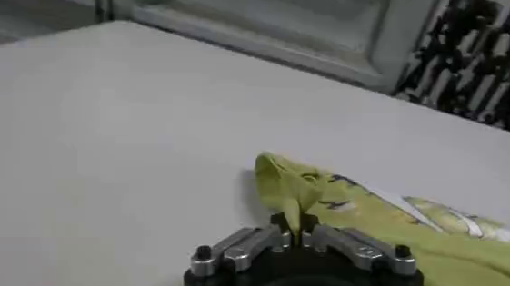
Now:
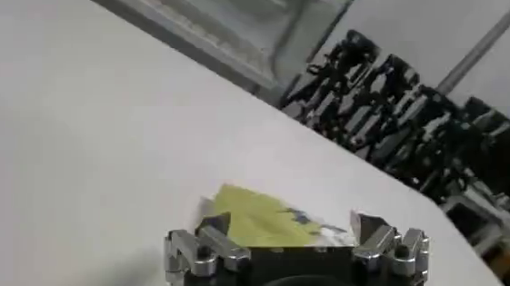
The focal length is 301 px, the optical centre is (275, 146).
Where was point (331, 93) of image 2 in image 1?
[445, 71]
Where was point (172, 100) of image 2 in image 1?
[314, 115]
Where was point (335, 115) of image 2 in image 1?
[453, 95]
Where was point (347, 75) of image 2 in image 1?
[460, 47]
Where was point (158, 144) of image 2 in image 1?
[325, 158]
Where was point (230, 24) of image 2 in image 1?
[318, 32]
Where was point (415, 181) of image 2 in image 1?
out of view
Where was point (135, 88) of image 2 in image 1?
[282, 111]
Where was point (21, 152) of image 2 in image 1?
[235, 186]
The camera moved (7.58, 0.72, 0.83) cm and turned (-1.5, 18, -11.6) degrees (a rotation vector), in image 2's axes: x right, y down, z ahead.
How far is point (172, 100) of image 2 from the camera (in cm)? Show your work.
Match in image 1: (314, 115)
Lens distortion: small
Corrected for the turn = (314, 115) rotated by (1.5, -18, 11.6) degrees = (226, 106)
Disparity in x = 226 - 172 = 54 px
Pixels from centre = 226 - 275 = -49 px
Depth = (focal length · move right - pixels from centre · move ahead) / disparity = (301 · 7.58 - (-49) · 0.83) / 54 = (2281.58 - (-40.67)) / 54 = 2322.25 / 54 = 43.0 cm
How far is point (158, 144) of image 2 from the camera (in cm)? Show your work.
Match in image 1: (325, 158)
Lens distortion: small
Corrected for the turn = (325, 158) rotated by (1.5, -18, 11.6) degrees = (228, 150)
Disparity in x = 228 - 158 = 70 px
Pixels from centre = 228 - 275 = -47 px
Depth = (focal length · move right - pixels from centre · move ahead) / disparity = (301 · 7.58 - (-47) · 0.83) / 70 = (2281.58 - (-39.01)) / 70 = 2320.59 / 70 = 33.2 cm
